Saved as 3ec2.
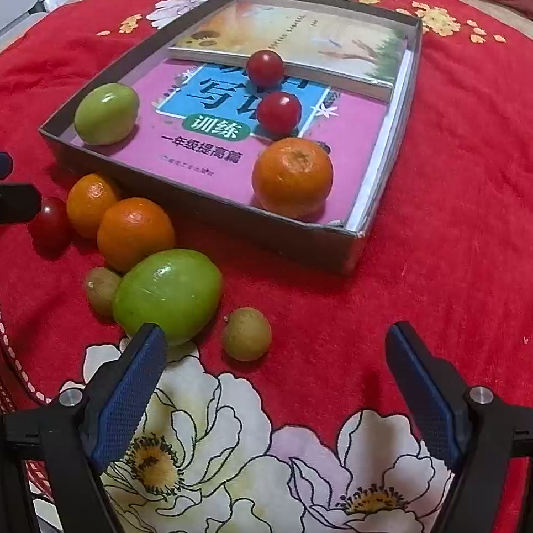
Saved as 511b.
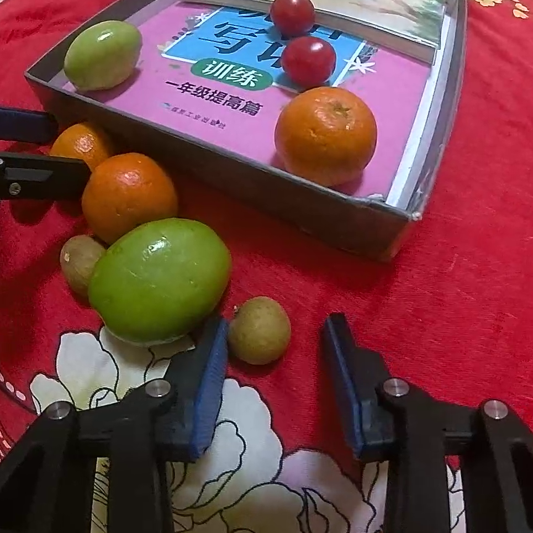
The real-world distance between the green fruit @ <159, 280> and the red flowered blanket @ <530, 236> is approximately 16.6 cm.
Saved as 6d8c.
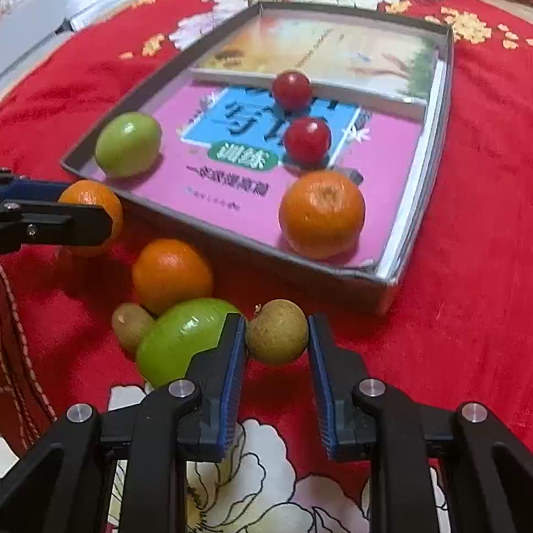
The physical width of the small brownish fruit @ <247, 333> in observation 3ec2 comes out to 2.2 cm.
